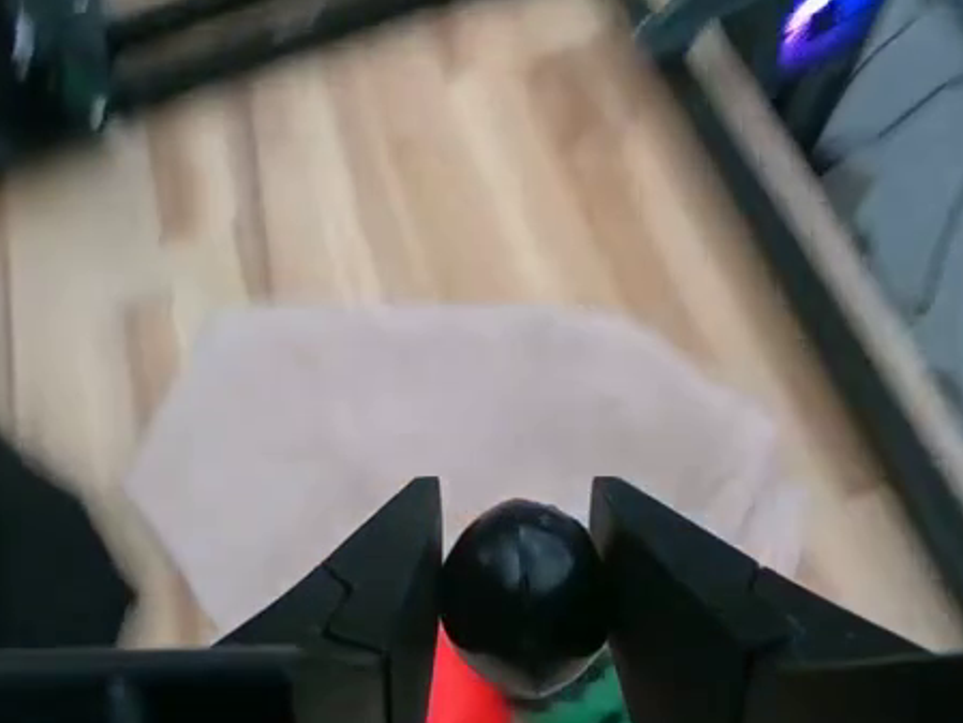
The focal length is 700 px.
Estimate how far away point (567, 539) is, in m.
0.095
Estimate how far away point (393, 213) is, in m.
0.388
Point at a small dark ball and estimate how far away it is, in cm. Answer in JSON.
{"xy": [522, 586], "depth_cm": 9.0}
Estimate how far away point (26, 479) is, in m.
0.331
